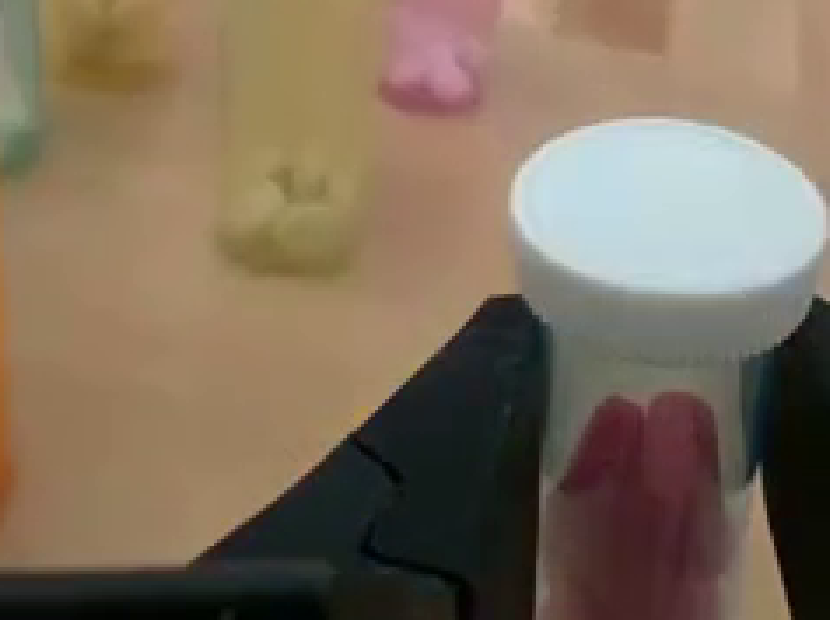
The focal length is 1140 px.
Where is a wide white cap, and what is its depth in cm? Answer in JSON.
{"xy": [674, 225], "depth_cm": 9.1}
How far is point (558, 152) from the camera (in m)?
0.099
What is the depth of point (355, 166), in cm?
17.8
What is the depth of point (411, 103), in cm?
22.1
